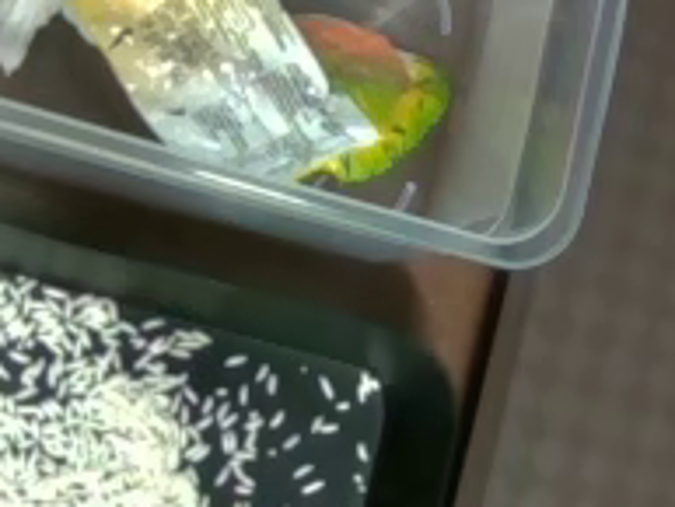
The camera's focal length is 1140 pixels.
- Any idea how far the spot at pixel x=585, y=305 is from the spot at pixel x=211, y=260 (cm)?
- Close to 13.1 centimeters.
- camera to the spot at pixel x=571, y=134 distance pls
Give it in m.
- I'd say 0.294 meters.
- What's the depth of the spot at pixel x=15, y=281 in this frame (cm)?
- It's 34.7 centimeters away.
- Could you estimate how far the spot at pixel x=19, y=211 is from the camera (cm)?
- Maybe 35.0 centimeters.
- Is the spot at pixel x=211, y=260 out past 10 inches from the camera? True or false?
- true
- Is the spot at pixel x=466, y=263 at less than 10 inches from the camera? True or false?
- false
